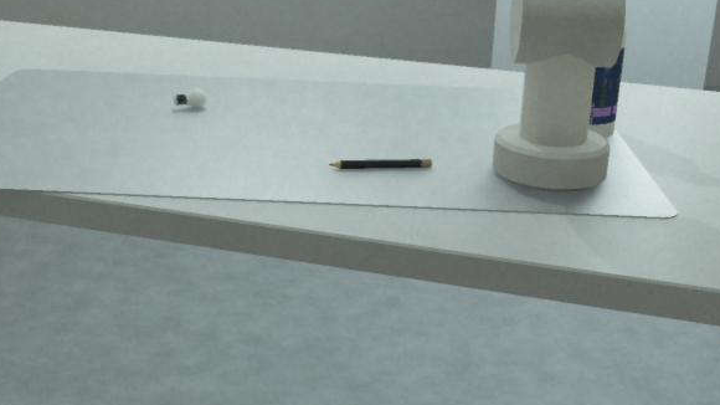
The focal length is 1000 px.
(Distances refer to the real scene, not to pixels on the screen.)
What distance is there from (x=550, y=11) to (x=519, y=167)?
0.448ft

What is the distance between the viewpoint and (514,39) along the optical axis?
0.870 metres

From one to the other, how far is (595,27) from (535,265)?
8.81 inches

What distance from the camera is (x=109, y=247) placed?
2.413 meters

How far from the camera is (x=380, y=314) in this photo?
2.142 metres

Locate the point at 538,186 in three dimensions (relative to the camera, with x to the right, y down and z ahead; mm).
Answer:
(155, -14, 871)

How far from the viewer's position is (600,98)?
1011 mm

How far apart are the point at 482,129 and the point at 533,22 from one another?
8.82 inches

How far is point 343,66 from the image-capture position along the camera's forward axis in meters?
1.291

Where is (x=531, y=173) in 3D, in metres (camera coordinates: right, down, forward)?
(0.149, -0.025, 0.869)

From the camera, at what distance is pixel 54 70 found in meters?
1.208

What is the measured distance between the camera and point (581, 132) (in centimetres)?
88.1

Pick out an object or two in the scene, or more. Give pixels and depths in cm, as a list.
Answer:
- bulb (191, 98): 106.6 cm
- pencil (382, 164): 90.9 cm

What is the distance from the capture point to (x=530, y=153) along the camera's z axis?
2.840 feet
